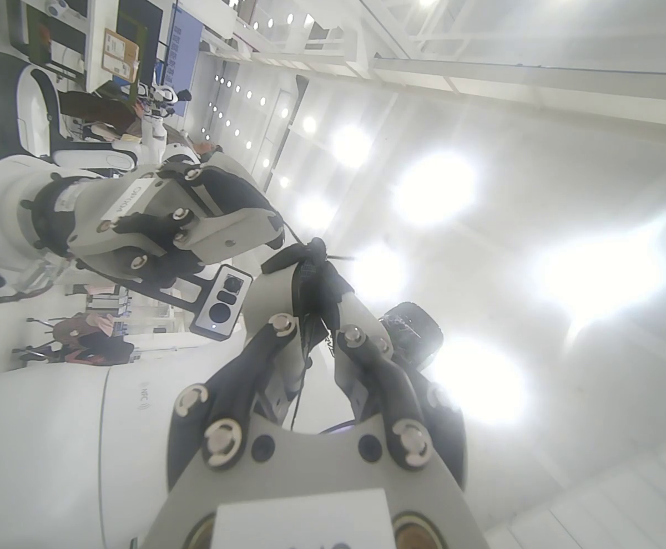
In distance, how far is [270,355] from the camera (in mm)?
83

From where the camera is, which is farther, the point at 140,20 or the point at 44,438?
the point at 140,20

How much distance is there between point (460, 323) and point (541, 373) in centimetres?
88.0

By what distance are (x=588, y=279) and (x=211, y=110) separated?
332.68 inches

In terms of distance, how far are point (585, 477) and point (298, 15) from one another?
8410mm

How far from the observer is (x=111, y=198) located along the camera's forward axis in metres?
0.14

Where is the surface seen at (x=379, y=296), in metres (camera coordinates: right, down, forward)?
(0.740, 0.355, 4.045)

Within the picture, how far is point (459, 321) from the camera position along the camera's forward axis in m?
3.25

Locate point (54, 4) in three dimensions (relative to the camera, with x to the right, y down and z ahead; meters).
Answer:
(-1.335, -1.290, 1.110)

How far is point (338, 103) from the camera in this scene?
4791 mm

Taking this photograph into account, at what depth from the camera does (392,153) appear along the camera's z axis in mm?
3967

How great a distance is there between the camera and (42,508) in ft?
0.73

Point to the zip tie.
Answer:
(318, 250)

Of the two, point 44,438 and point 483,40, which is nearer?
point 44,438

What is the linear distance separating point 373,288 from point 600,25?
11.557 feet

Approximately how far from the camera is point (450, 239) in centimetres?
332.7

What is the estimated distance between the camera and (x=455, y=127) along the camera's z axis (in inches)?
132.70

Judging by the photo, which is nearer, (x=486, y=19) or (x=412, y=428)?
(x=412, y=428)
